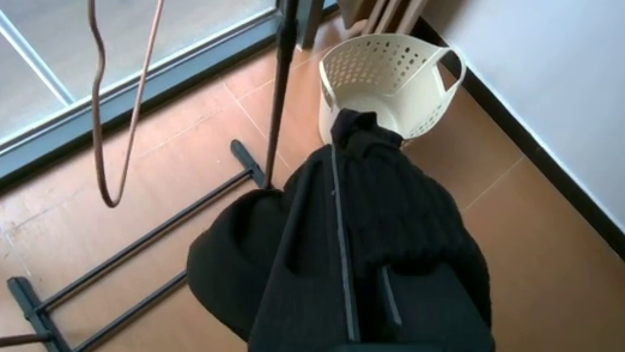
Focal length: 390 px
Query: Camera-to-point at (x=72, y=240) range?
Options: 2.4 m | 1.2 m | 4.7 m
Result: 1.2 m
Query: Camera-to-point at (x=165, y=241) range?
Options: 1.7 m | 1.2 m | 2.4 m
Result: 1.2 m
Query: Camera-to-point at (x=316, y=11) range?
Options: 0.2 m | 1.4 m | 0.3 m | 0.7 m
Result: 1.4 m
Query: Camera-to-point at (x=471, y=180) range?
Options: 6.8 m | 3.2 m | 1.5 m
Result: 1.5 m
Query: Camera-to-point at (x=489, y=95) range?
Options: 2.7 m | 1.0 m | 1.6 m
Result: 1.6 m
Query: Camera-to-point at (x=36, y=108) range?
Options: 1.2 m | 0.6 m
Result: 1.2 m
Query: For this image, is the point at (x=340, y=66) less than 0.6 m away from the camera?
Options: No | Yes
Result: No
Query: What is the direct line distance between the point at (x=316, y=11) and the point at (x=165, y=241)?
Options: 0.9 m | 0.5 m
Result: 0.9 m
